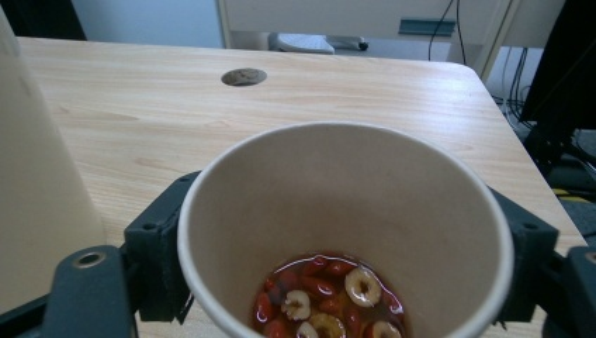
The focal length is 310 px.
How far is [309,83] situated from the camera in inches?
12.48

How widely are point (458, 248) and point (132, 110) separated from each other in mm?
286

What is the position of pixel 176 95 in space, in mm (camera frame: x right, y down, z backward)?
(-119, -73, -301)

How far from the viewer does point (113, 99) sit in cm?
29.6

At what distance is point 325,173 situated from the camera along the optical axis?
104 millimetres

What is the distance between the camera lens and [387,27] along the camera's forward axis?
1268mm

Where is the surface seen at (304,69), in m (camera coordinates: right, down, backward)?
(0.008, -0.112, -0.345)

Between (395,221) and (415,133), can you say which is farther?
(415,133)

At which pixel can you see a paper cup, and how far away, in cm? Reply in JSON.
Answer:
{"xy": [338, 233], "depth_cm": 11.7}

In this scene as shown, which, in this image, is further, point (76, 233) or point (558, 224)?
point (558, 224)

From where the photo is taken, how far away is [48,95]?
0.305 meters

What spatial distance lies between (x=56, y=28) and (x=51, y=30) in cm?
2.2

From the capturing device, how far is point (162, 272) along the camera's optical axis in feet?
0.220

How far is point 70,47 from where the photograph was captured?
1.374 feet

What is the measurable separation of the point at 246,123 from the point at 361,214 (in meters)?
0.172

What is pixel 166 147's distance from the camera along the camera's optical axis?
9.13 inches

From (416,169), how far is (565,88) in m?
1.222

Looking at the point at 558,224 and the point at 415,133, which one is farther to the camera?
the point at 415,133
